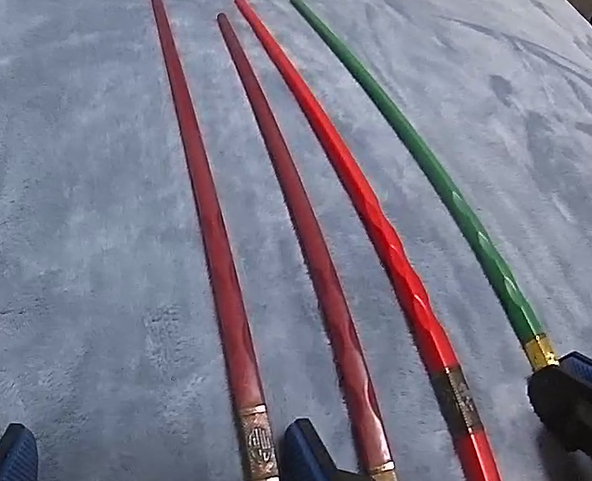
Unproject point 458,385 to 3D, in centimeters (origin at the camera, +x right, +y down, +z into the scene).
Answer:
(4.8, 3.9, 13.8)

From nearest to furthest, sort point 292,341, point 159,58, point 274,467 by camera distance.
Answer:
point 274,467 → point 292,341 → point 159,58

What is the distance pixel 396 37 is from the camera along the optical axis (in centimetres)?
25.9

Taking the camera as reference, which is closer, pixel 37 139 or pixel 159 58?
pixel 37 139

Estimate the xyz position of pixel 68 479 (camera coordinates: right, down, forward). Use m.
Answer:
(-0.050, 0.055, 0.101)

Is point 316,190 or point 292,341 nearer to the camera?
point 292,341

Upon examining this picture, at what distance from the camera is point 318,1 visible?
0.26 meters

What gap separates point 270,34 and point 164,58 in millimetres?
53

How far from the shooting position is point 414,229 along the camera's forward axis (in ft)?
0.57

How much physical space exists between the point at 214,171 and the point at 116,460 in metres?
0.10

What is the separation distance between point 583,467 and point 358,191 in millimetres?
121

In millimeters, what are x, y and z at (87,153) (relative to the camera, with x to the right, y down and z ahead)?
(-68, -30, 159)

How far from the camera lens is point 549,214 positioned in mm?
205

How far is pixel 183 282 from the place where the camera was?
0.459 feet

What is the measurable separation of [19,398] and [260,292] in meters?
0.07

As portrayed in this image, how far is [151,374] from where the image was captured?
0.12 metres

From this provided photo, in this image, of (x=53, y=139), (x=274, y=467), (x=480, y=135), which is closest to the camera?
(x=274, y=467)

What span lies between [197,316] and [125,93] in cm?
9.6

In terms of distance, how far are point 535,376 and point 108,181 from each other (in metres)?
0.15

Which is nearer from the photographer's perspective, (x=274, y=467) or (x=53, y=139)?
(x=274, y=467)

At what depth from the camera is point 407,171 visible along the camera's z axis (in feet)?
0.63

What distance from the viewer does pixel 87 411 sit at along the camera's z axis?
11.2 centimetres

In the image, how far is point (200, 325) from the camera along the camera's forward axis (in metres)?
0.13
